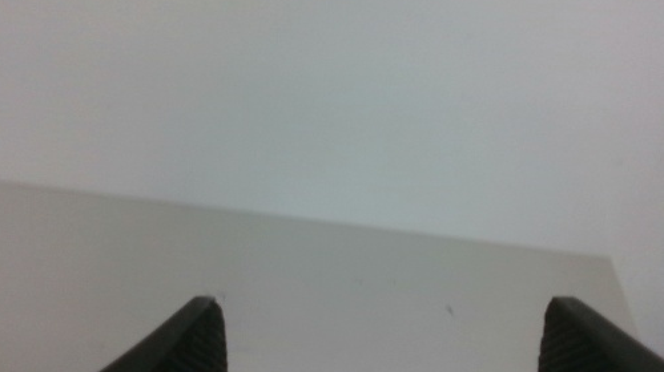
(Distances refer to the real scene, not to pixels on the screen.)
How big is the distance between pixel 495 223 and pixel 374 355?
0.22 m

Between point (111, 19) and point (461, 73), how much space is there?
1.129 feet

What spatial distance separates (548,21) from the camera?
1.741 ft

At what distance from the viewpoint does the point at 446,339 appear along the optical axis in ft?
1.71

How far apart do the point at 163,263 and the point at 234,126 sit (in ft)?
0.51

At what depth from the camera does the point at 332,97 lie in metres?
0.60

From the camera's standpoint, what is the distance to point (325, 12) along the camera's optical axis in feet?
1.83

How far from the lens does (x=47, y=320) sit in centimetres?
52.6

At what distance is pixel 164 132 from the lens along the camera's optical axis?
653 millimetres

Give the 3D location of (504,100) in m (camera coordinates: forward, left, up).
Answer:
(0.572, -0.166, 0.083)

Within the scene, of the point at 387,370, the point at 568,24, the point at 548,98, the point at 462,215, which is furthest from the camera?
the point at 462,215

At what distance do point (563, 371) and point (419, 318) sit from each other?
451 mm

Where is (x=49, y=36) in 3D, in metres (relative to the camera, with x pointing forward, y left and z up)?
(0.617, 0.283, 0.151)

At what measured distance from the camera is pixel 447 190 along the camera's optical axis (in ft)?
2.08

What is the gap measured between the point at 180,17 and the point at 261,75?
93 mm

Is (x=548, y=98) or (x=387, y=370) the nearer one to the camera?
(x=387, y=370)

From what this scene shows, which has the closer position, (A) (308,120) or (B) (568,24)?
(B) (568,24)

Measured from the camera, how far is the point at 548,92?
22.12 inches

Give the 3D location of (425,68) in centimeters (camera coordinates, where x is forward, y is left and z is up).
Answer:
(56.9, -8.9, 11.2)

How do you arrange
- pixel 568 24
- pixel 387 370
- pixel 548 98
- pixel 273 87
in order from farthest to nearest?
1. pixel 273 87
2. pixel 548 98
3. pixel 568 24
4. pixel 387 370

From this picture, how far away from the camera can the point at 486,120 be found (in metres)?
0.58

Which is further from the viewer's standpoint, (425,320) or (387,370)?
(425,320)

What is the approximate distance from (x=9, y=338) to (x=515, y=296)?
445mm
